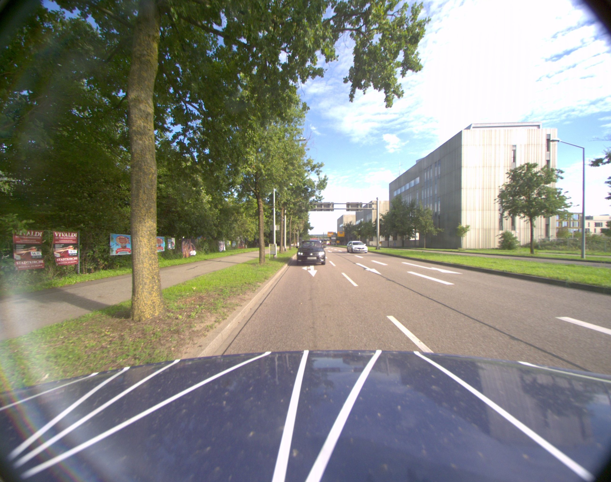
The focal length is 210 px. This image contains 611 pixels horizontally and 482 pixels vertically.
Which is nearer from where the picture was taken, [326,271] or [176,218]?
[326,271]

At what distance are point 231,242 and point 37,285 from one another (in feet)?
110

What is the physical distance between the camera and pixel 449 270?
35.6ft

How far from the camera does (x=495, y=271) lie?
29.9 ft

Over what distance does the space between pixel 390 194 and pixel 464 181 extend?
3849cm

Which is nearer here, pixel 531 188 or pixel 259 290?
pixel 259 290

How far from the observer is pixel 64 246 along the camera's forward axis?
765 centimetres

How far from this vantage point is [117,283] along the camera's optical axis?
7.83 metres

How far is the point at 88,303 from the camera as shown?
5523mm

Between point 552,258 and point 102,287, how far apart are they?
1232 inches

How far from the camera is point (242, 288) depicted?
6847mm

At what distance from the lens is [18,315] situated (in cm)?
453

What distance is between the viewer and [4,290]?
229 inches

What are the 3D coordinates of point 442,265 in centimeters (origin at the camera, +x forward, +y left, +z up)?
(1236, -782, -125)

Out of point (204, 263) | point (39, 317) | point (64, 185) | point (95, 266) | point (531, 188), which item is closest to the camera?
point (39, 317)

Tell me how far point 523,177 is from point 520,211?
352 cm

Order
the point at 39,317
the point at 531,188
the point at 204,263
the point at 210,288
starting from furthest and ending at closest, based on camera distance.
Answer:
the point at 531,188
the point at 204,263
the point at 210,288
the point at 39,317

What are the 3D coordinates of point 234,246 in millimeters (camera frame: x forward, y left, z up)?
(41204, 13811, -513)

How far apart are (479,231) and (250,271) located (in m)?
48.2

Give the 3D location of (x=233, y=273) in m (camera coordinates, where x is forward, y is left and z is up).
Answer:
(10.37, 3.52, -1.44)

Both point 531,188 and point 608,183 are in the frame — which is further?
point 531,188

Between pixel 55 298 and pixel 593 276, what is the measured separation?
55.3 ft

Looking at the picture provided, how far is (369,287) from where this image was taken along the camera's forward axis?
7681 mm
